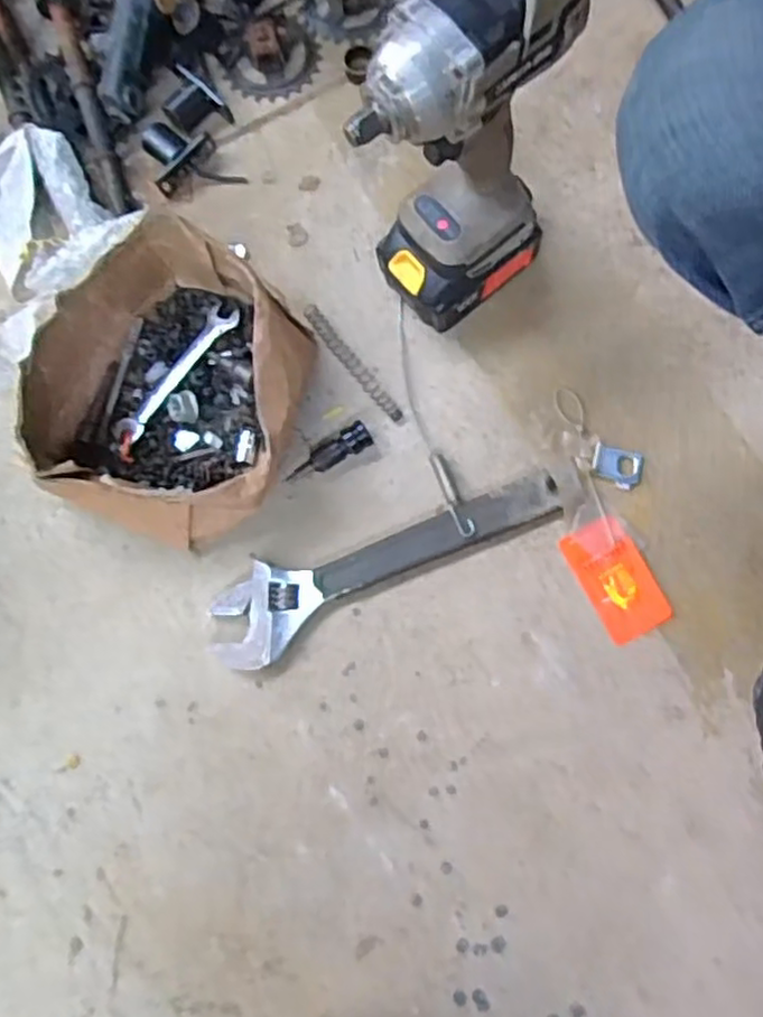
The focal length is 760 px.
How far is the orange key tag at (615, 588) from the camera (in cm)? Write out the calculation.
Edge pixels: (583, 524), (647, 633)
Physical size across the view ≈ 9.5 cm
Apparent size = √((647 - 583)² + (633 - 524)²) = 126 px
Distance = focal length · physical size / apparent size = 760 · 9.5 / 126 = 57.3 cm
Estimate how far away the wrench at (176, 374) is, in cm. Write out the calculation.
Edge pixels: (236, 306), (117, 442)
Physical size across the view ≈ 14.2 cm
Apparent size = √((236 - 117)² + (442 - 306)²) = 181 px
Distance = focal length · physical size / apparent size = 760 · 14.2 / 181 = 59.6 cm
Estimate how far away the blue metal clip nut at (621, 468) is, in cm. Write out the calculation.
Edge pixels: (592, 460), (643, 474)
Physical size across the view ≈ 4.0 cm
Apparent size = √((643 - 592)² + (474 - 460)²) = 53 px
Distance = focal length · physical size / apparent size = 760 · 4.0 / 53 = 57.4 cm
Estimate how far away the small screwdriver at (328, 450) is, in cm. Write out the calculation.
Edge pixels: (284, 478), (369, 431)
Physical size across the view ≈ 7.4 cm
Apparent size = √((369 - 284)² + (478 - 431)²) = 97 px
Distance = focal length · physical size / apparent size = 760 · 7.4 / 97 = 58.0 cm
